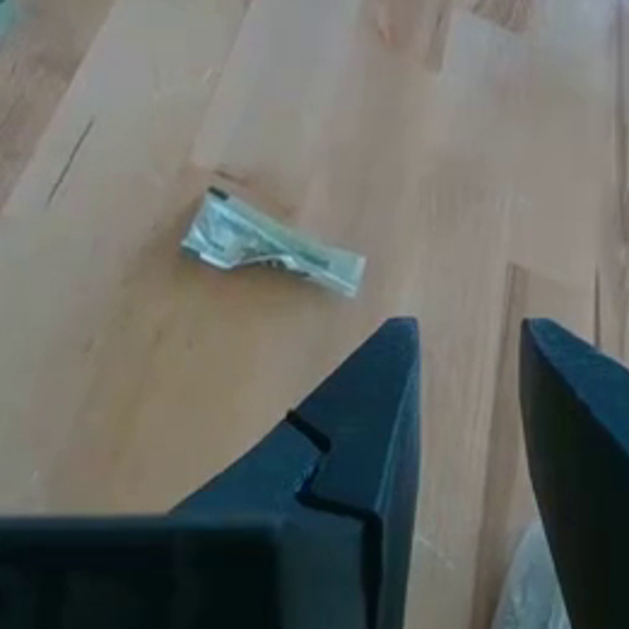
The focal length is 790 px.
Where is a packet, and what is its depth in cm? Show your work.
Position in the image: (268, 244)
Edges: (193, 216), (356, 294)
Size in pixels = √((356 - 193)² + (294 - 216)²) = 181 px
Real size ≈ 6.1 cm
Distance = focal length × real size / size in pixels = 790 × 6.1 / 181 = 26.6 cm
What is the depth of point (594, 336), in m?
0.323
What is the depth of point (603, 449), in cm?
7.7
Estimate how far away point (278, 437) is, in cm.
7.2
